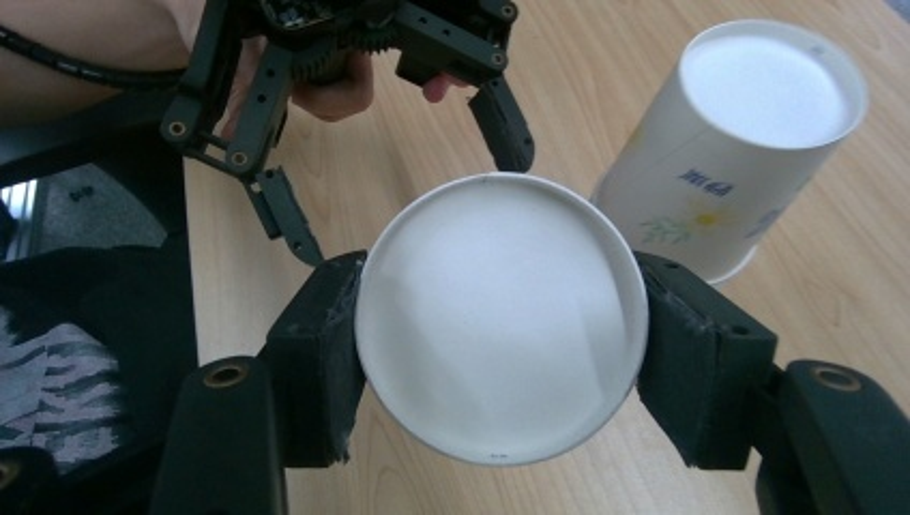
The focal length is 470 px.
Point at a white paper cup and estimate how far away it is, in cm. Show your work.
Position in the image: (760, 104)
Endpoints: (662, 87), (795, 196)
Apparent size = √((795 - 662)² + (196 - 87)²) = 172 px
Actual size ≈ 5.6 cm
Depth = focal length × actual size / apparent size = 470 × 5.6 / 172 = 15.3 cm
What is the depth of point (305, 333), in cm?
7.0
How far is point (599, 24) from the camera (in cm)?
40.2
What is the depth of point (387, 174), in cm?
34.8
